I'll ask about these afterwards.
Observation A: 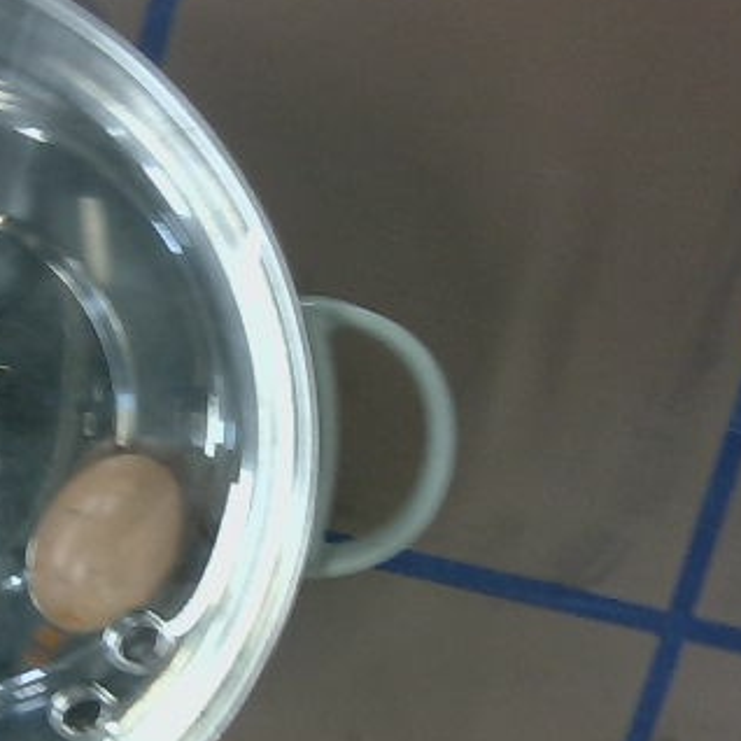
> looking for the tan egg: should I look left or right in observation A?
Left
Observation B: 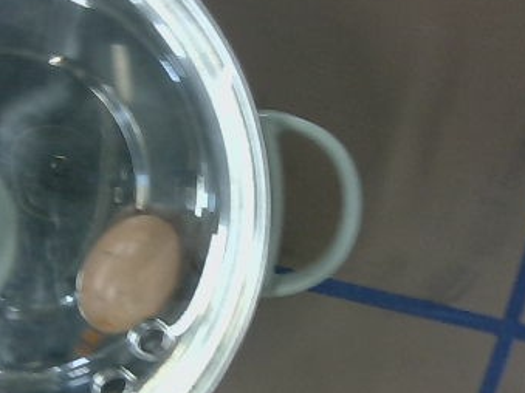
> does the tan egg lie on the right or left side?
Left
